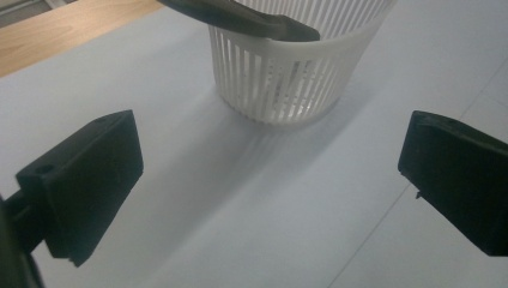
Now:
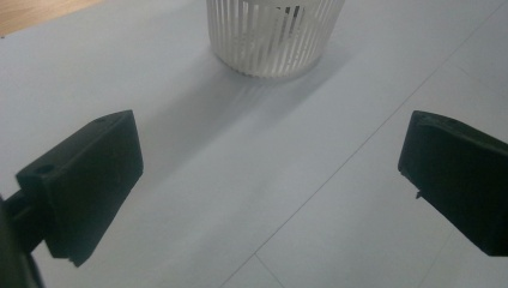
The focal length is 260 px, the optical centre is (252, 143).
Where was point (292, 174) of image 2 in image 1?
[314, 243]
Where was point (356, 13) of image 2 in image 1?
[374, 38]
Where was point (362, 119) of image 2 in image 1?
[389, 168]
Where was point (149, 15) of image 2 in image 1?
[147, 50]
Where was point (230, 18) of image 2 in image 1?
[239, 67]
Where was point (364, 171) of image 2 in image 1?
[396, 234]
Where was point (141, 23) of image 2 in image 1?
[139, 60]
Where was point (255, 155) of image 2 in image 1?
[270, 220]
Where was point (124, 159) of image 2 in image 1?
on the gripper
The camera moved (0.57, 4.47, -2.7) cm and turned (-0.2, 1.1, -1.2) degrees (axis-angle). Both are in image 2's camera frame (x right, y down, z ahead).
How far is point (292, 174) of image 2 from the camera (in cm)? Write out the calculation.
Match in image 1: (314, 243)
Lens distortion: small
Without the rotation = (314, 243) rotated by (0.2, -1.1, 1.2) degrees = (307, 243)
Parallax in y = 243 − 174 = 69 px
Pixels from centre = 243 − 143 = 100 px
Depth = (focal length × move down − pixels from centre × move ahead) ÷ parallax = (260 × 4.47 − 100 × (-2.7)) ÷ 69 = (1162.2 − (-270)) ÷ 69 = 1432.2 ÷ 69 = 20.8 cm
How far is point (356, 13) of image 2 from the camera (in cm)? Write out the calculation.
Match in image 1: (374, 38)
Lens distortion: small
Without the rotation = (374, 38) rotated by (0.2, -1.1, 1.2) degrees = (370, 40)
Parallax in y = 40 − 13 = 27 px
Pixels from centre = 40 − 143 = -103 px
Depth = (focal length × move down − pixels from centre × move ahead) ÷ parallax = (260 × 4.47 − (-103) × (-2.7)) ÷ 27 = (1162.2 − 278.1) ÷ 27 = 884.1 ÷ 27 = 32.7 cm
